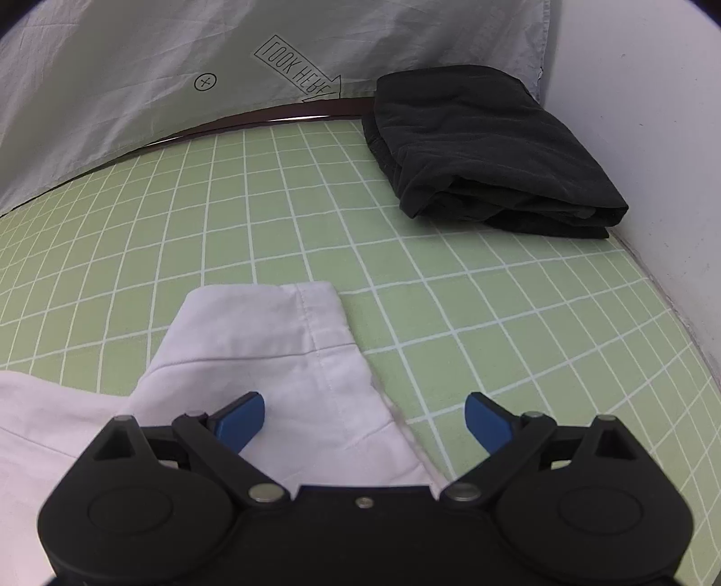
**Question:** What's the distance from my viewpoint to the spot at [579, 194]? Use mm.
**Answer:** 252

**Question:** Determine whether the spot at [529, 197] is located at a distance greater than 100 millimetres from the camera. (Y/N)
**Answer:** Y

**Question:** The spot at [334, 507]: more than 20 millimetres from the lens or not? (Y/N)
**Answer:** Y

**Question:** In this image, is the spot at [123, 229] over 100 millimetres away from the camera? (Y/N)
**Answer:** Y

